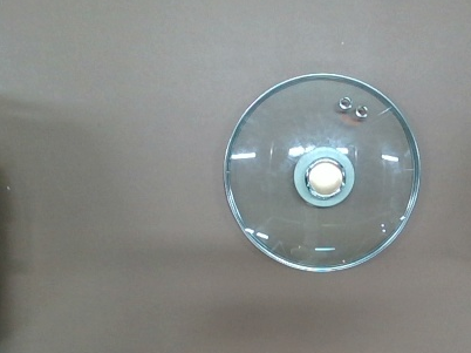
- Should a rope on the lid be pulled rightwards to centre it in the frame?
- No
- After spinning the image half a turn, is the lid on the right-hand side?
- No
